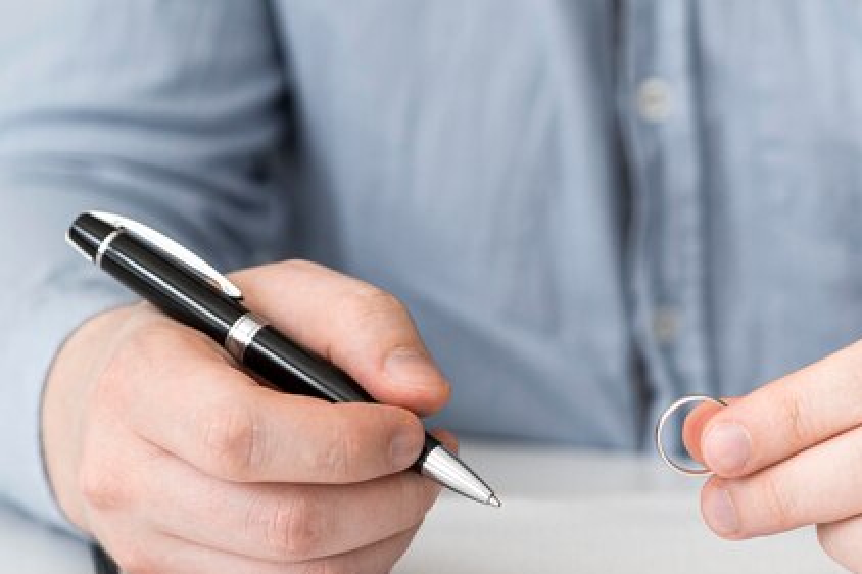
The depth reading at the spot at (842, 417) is 26.6 inches.
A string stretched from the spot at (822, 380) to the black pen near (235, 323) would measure 6.1 inches.
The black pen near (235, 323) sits 28.3 inches from the camera.
